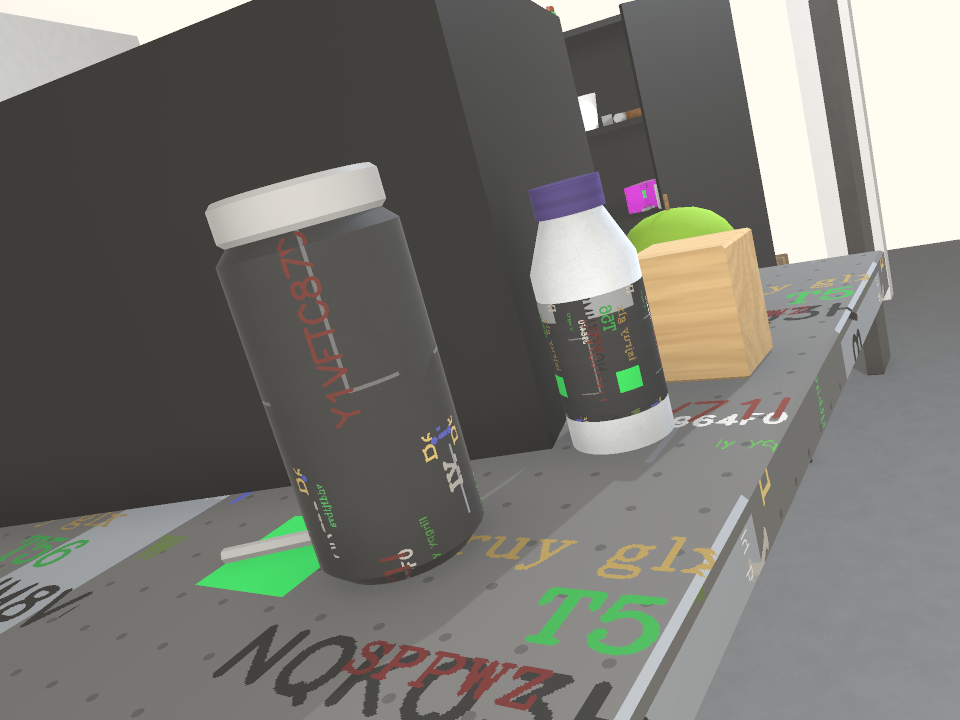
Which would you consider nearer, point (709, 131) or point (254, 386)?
point (254, 386)

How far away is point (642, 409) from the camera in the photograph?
32.2 centimetres

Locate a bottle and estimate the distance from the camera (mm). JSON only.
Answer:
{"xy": [597, 321], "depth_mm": 312}

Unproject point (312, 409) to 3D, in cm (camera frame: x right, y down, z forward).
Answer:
(-5.4, 1.6, 25.0)

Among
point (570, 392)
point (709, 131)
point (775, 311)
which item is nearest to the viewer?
point (570, 392)

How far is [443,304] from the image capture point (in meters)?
0.34

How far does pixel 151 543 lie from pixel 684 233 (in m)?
0.34

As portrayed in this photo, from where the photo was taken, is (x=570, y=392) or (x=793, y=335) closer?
(x=570, y=392)

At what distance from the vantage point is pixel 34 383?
42.8 cm

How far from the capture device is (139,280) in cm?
38.7

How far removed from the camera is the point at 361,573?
0.26 m

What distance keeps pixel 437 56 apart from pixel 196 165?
0.13 meters

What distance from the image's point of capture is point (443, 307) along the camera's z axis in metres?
0.35

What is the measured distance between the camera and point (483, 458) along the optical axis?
1.190 ft

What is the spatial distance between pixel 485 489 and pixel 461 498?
0.06 metres

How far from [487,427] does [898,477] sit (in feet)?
6.57

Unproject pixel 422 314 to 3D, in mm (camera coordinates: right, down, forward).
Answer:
(-20, -16, 267)

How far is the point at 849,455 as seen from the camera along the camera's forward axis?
220.5 centimetres
